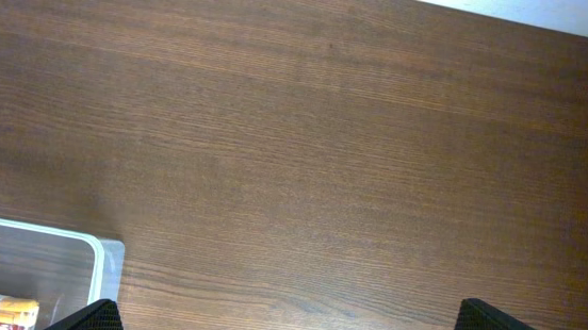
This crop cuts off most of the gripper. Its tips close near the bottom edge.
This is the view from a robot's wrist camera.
### If the hand keeps moving straight where it points, how far until the fingertips are level with the container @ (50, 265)? (Unit: inches)
9.5in.

### Looking at the image, is the container situated on the gripper's left or right?
Left.

